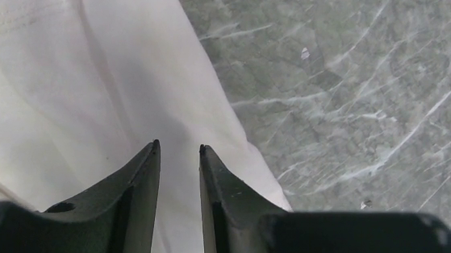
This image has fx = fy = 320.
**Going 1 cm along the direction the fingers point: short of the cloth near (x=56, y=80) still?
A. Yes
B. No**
A

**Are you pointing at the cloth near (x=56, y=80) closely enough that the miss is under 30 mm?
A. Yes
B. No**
B

